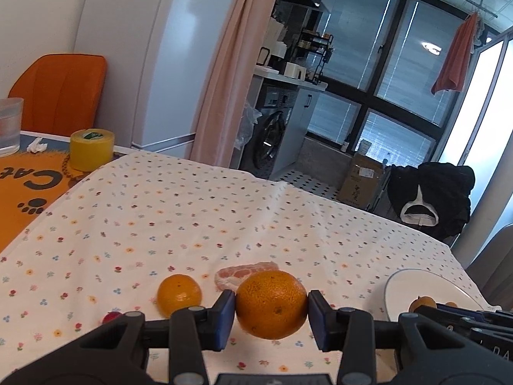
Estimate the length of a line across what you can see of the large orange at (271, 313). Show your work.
Physical size ≈ 3.7 cm
Endpoints: (271, 270), (271, 339)
Size in pixels = 339 - 270 = 69 px
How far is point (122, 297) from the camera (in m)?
0.228
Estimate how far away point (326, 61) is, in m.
2.386
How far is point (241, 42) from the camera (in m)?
1.008
